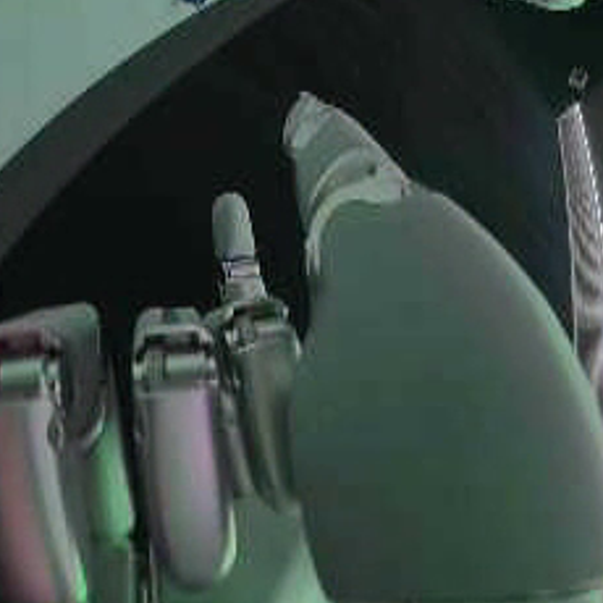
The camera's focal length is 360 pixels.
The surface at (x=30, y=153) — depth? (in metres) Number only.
0.213
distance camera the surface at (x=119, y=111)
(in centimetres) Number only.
30.6
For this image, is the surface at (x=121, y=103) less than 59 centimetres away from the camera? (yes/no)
yes
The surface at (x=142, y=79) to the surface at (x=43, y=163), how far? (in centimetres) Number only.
12.5
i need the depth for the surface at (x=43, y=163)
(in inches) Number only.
9.4
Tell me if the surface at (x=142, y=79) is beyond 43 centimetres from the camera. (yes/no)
no
